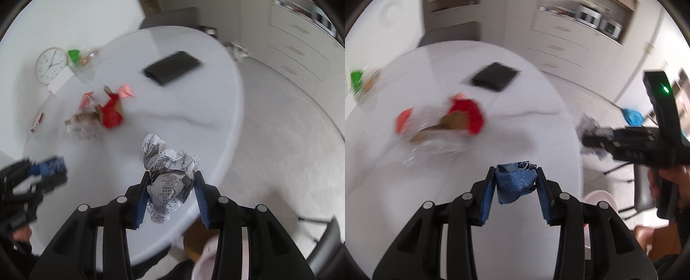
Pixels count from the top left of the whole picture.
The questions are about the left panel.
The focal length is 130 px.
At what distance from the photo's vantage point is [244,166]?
0.850 m

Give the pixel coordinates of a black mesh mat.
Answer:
[173,67]

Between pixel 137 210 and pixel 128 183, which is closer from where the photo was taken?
pixel 137 210

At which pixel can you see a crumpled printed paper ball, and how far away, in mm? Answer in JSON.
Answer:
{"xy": [167, 169], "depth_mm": 103}

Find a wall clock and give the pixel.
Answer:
(51, 65)

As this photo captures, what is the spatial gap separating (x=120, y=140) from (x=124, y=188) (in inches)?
3.84

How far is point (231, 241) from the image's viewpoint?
0.143ft

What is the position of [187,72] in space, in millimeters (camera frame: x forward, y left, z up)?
(295, -38, 173)

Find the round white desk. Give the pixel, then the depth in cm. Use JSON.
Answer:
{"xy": [215, 90], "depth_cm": 25.3}

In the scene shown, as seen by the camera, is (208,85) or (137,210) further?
(208,85)

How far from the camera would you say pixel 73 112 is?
1.194 ft

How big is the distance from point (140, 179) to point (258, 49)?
1.907 metres

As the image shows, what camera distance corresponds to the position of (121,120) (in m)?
0.254

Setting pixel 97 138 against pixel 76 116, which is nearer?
pixel 76 116

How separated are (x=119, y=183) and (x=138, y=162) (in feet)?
0.166

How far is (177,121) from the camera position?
9.46 inches

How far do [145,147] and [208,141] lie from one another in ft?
0.421

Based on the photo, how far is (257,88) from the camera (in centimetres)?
110.8

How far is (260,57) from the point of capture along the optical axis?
1176 millimetres

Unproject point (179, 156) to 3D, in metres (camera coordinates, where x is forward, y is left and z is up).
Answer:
(0.110, -0.006, -0.011)

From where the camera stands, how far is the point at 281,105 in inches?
37.75
